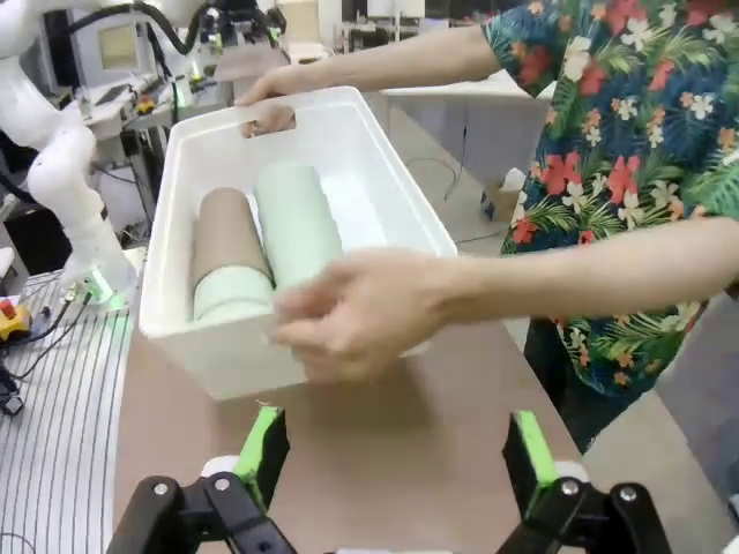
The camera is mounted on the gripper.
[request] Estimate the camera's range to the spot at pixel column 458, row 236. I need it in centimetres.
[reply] 230.6
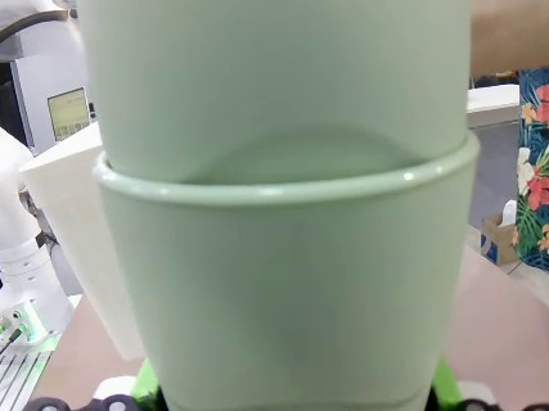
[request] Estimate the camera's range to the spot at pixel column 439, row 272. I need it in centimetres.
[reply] 7.8
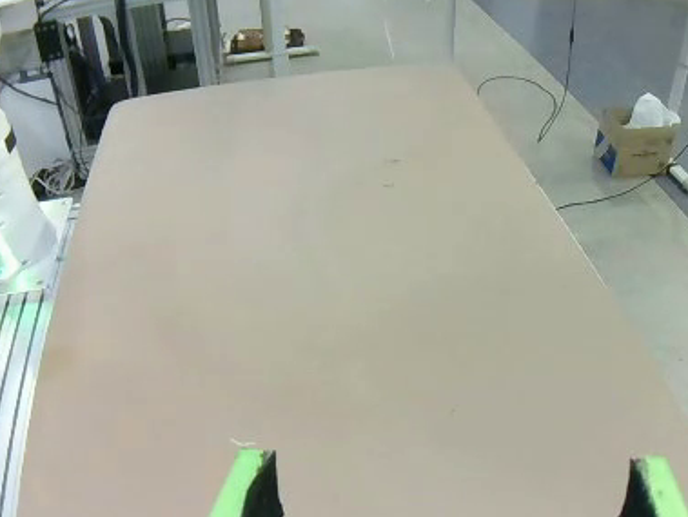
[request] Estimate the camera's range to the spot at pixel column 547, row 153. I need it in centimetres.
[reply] 248.7
